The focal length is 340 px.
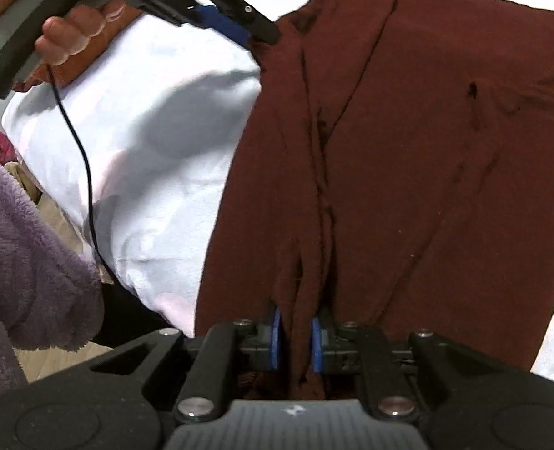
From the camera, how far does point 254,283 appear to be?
0.163m

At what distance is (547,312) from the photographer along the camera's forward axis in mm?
110

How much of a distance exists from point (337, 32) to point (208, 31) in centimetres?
17.4

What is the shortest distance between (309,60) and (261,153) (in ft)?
0.322

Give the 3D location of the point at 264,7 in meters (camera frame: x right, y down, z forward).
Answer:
(-0.018, -0.243, 0.328)

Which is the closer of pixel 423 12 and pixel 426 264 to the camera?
pixel 426 264

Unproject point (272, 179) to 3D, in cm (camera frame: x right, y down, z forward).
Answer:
(-0.3, -2.4, 18.0)

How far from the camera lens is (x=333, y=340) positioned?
0.318 ft

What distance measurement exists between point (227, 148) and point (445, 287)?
174 millimetres

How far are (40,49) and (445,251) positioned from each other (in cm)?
27.5

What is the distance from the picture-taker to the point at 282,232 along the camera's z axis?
0.541ft

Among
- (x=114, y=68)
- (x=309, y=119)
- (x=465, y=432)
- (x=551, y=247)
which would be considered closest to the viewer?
(x=465, y=432)

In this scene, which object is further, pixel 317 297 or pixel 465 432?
pixel 317 297

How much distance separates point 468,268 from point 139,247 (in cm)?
20.5

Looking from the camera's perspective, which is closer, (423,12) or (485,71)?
(485,71)

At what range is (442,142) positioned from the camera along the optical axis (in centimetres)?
16.9

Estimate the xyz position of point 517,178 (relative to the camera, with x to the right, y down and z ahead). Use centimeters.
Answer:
(12.3, -2.4, 14.3)

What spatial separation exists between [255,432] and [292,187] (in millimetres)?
134

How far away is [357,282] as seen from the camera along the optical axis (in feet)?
0.471

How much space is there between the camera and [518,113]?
155 mm

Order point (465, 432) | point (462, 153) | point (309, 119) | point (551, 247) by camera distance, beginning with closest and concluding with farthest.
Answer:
point (465, 432) → point (551, 247) → point (462, 153) → point (309, 119)

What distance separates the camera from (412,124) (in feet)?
0.610

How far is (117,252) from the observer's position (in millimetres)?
238
